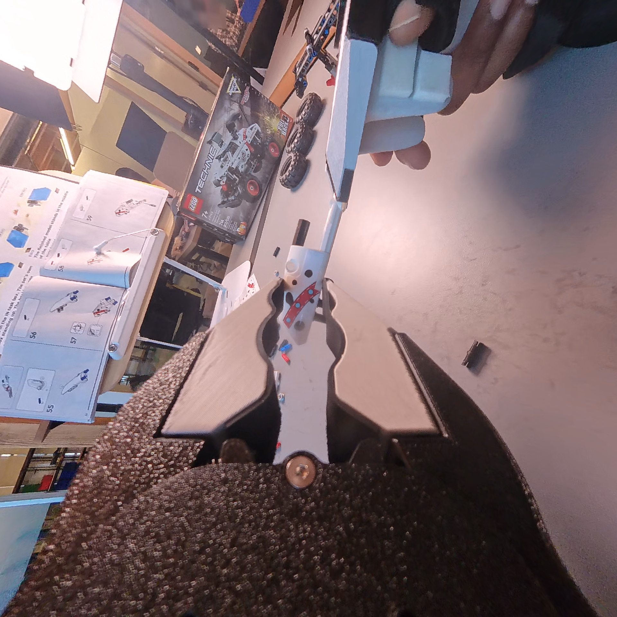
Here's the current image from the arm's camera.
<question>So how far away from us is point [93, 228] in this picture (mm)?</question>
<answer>416 mm</answer>
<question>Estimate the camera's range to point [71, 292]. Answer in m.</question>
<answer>0.382 m</answer>
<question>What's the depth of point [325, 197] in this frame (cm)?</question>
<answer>34.0 cm</answer>
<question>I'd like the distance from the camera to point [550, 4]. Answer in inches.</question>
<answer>5.2 in</answer>
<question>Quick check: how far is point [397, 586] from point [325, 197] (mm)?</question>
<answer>355 mm</answer>
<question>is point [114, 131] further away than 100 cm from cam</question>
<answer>yes</answer>
